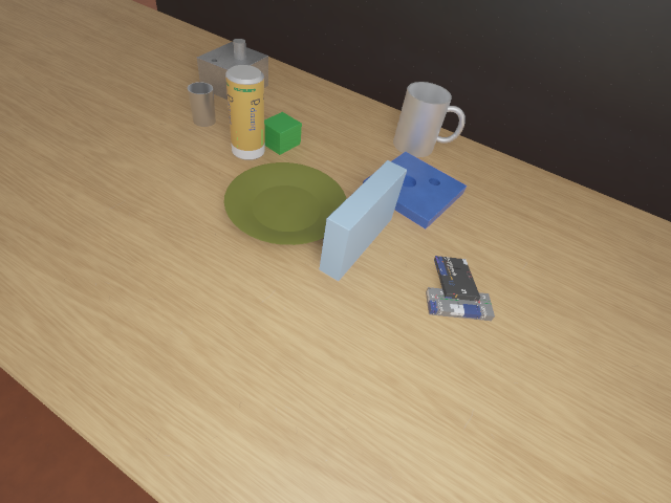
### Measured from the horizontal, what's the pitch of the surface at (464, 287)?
Approx. 11 deg

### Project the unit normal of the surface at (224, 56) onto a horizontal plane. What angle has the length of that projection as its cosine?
Approx. 90 deg

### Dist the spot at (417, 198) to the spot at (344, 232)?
Approx. 0.21 meters

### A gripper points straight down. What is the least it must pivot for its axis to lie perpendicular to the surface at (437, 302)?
Approx. 0 deg

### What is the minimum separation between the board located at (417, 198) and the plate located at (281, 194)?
Approx. 0.04 meters

